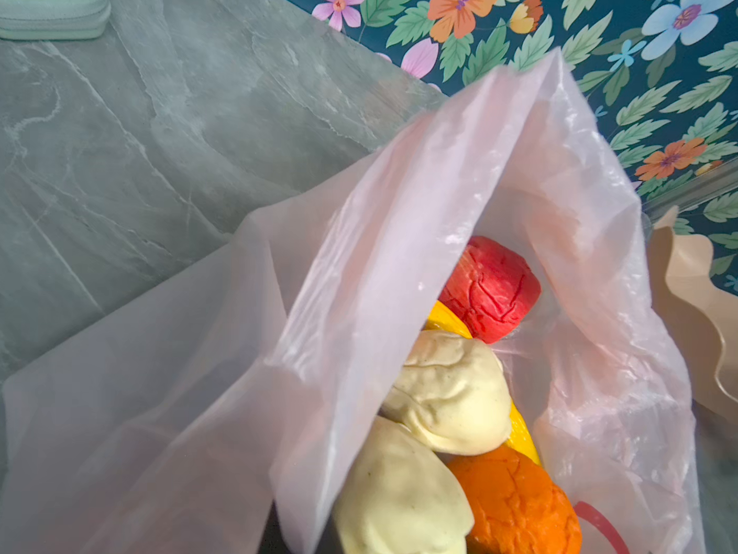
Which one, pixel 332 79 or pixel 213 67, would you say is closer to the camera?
pixel 213 67

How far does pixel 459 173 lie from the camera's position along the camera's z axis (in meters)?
0.10

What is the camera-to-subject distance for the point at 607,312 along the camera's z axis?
0.675 feet

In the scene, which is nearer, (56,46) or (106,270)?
(106,270)

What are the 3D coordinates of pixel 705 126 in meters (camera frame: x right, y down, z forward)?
(0.498, -0.211, 0.649)

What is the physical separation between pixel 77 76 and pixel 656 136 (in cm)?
77.3

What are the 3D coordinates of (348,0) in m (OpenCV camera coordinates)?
(-0.026, -0.286, 0.402)

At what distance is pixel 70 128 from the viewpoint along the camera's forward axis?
0.17 m

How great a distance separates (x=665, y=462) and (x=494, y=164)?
0.680ft

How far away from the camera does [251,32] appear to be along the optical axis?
0.982ft

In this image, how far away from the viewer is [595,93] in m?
0.56

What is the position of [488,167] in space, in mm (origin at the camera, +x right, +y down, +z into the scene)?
(31, -28, 105)

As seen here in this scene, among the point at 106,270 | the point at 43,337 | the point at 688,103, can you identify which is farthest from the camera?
the point at 688,103

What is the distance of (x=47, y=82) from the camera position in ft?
0.57

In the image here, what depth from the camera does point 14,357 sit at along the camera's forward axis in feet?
0.40

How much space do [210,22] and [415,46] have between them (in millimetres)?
269

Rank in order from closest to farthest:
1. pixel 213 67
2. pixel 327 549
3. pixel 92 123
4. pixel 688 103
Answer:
pixel 327 549 → pixel 92 123 → pixel 213 67 → pixel 688 103

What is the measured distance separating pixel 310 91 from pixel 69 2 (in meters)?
0.18

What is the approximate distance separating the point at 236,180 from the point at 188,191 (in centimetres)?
3.5

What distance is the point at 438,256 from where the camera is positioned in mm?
93

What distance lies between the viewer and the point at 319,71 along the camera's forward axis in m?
0.34

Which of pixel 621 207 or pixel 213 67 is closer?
pixel 621 207

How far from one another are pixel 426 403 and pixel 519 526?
57mm
